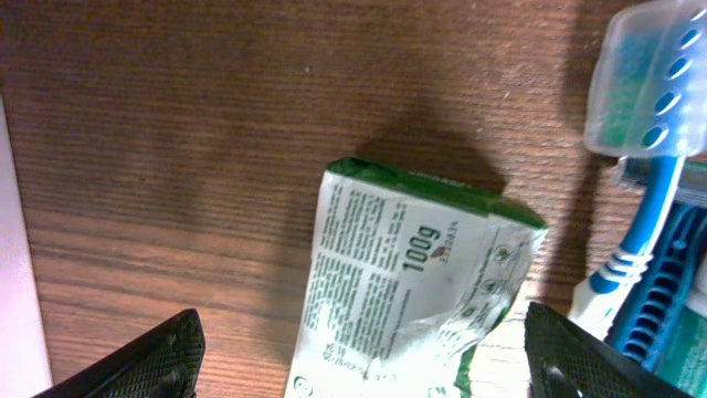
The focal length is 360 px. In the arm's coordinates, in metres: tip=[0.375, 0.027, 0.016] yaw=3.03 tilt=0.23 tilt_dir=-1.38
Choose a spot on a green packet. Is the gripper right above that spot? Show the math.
Green packet: at (425, 243)
Where the gripper would land: (349, 329)
Error right in the picture ≈ 0.018 m
Error up in the picture ≈ 0.026 m
Picture right, in the arm's axes = (cos(yaw), sin(yaw)) = (cos(3.03), sin(3.03)) = (-0.994, 0.111)
Picture up, in the arm's axes = (-sin(yaw), cos(yaw)) = (-0.111, -0.994)
Move = error right * picture right + error up * picture up = 0.018 * (-0.994, 0.111) + 0.026 * (-0.111, -0.994) = (-0.021, -0.024) m
Goal = tip + move = (0.375, 0.027) + (-0.021, -0.024) = (0.354, 0.003) m
Distance to move = sqrt((-0.021)^2 + (-0.024)^2) = 0.032 m
Lined up (within 0.02 m)? 0.032 >= 0.02, so no
